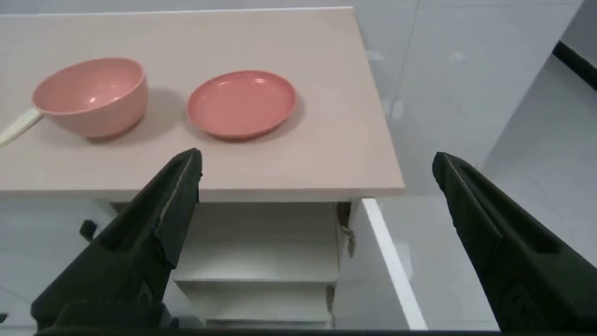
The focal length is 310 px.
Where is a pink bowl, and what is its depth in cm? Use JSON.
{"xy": [91, 95], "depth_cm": 48.5}
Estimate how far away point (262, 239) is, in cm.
73.4
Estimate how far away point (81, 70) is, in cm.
47.3
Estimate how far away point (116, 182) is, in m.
0.388
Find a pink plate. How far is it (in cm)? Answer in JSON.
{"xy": [242, 103], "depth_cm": 49.4}
